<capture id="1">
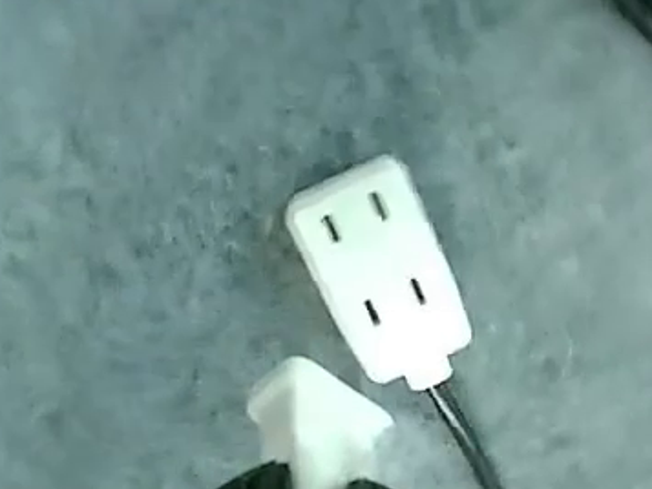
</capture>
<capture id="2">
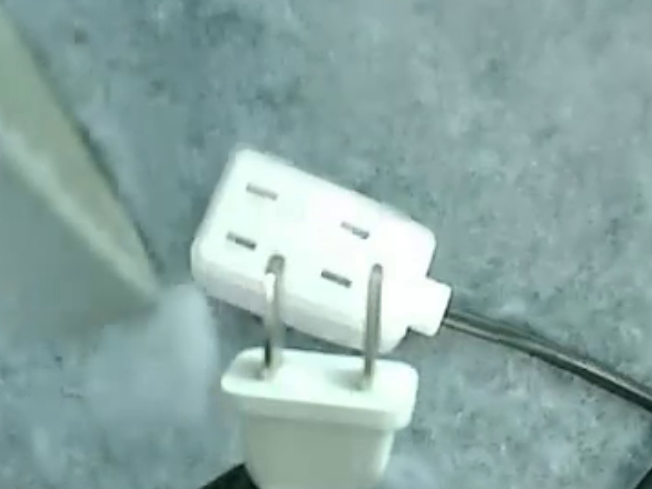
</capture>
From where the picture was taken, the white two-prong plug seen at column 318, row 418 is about 98 mm away.
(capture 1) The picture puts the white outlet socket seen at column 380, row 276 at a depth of 190 mm.
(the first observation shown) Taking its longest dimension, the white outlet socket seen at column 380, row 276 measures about 58 mm.
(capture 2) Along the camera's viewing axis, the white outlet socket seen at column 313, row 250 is 174 mm out.
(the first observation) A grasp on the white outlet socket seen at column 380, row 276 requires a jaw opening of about 30 mm.
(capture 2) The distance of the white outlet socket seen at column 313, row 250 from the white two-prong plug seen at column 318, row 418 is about 81 mm.
